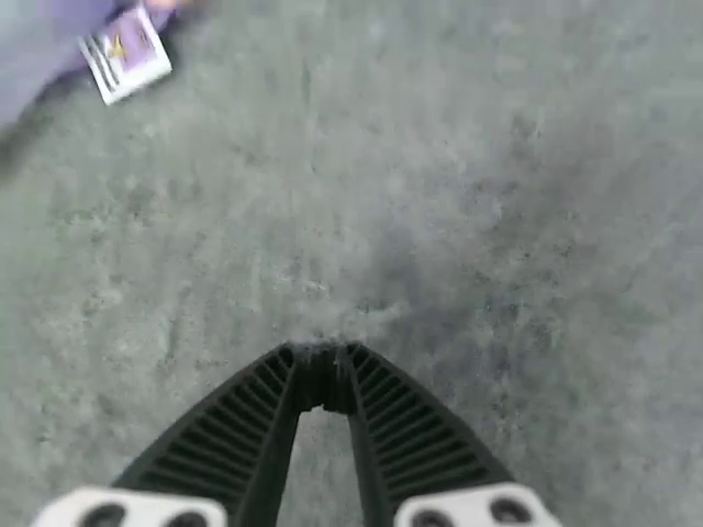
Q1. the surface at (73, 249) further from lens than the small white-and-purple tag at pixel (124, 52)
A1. no

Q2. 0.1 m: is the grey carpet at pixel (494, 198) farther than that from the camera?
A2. yes

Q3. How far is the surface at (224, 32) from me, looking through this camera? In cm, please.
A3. 21.8 cm

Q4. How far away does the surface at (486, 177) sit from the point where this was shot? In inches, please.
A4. 7.9 in

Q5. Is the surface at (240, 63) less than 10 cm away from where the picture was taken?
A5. no

